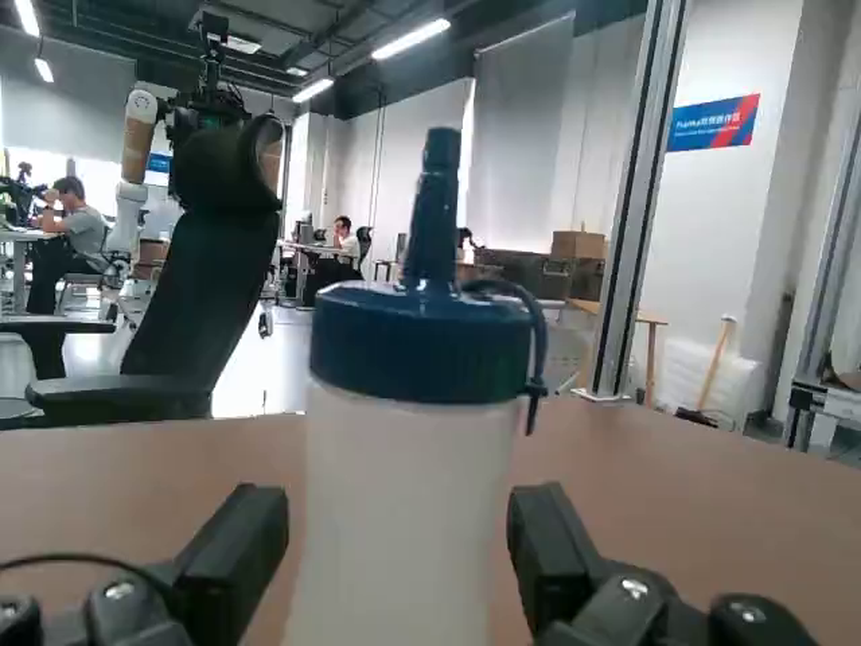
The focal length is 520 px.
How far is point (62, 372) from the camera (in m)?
1.140
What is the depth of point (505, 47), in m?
5.221
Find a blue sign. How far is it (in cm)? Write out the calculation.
Position in the image: (717, 123)
Opposite edges: (711, 101), (715, 148)
Size in the image = √((715 - 711)² + (148 - 101)²) = 47 px
Real size ≈ 30.5 cm
Depth = focal length · real size / size in the image = 520 · 30.5 / 47 = 337.4 cm
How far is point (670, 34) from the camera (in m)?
0.637
